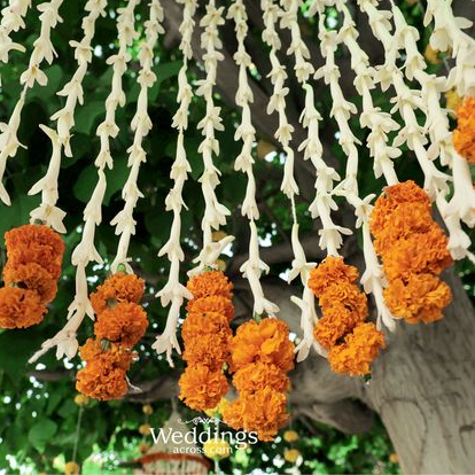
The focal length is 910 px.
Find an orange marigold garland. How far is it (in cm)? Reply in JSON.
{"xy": [411, 254], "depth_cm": 82.0}
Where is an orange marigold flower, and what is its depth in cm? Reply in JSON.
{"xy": [418, 255], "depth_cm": 81.9}
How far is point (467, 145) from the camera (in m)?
0.799
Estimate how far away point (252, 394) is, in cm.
85.6
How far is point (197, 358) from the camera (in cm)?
90.1
